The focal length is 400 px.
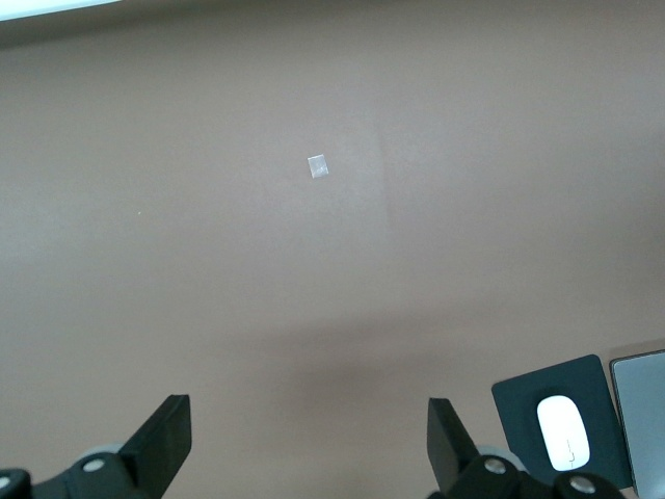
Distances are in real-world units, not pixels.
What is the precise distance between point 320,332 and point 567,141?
1.469ft

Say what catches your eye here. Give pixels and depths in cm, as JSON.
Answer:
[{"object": "mouse", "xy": [561, 430], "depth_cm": 57.1}]

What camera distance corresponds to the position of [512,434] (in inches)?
23.25

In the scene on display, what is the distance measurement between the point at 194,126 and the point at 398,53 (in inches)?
12.37

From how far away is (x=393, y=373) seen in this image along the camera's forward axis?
599mm

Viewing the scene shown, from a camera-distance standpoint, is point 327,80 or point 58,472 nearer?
point 327,80

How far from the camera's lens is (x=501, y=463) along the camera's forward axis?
0.10m

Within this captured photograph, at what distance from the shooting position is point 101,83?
0.60 m

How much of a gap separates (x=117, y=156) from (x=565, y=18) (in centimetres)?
67.5

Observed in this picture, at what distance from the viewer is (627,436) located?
57.7 cm

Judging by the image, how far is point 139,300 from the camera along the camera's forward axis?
2.012 ft

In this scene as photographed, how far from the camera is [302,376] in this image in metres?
0.61

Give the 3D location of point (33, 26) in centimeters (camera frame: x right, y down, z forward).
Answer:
(-44.8, -33.7, 59.4)

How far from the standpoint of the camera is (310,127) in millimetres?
585

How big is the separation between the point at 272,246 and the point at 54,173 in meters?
0.35

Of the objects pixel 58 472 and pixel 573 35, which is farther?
pixel 58 472

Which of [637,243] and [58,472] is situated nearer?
[637,243]

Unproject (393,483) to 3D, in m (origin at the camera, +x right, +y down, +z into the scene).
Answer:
(0.087, 0.349, 0.607)
